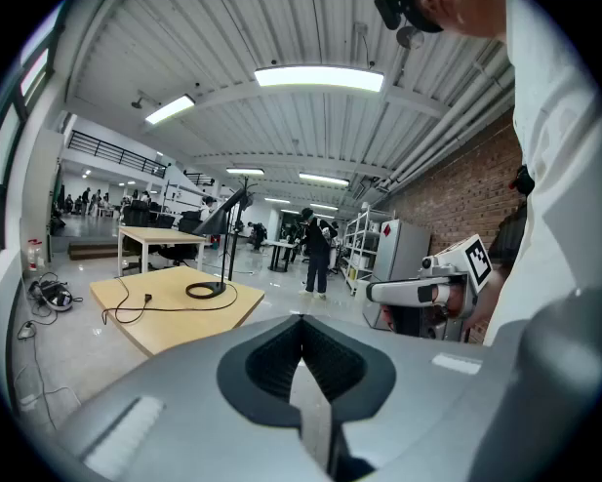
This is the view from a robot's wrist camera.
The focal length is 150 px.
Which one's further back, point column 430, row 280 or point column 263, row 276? point column 263, row 276
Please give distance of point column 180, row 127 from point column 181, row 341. 12.7 ft
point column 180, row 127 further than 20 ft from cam nope
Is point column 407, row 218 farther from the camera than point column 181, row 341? yep
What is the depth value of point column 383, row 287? 0.6 ft
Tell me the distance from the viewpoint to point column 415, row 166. 5.9 ft
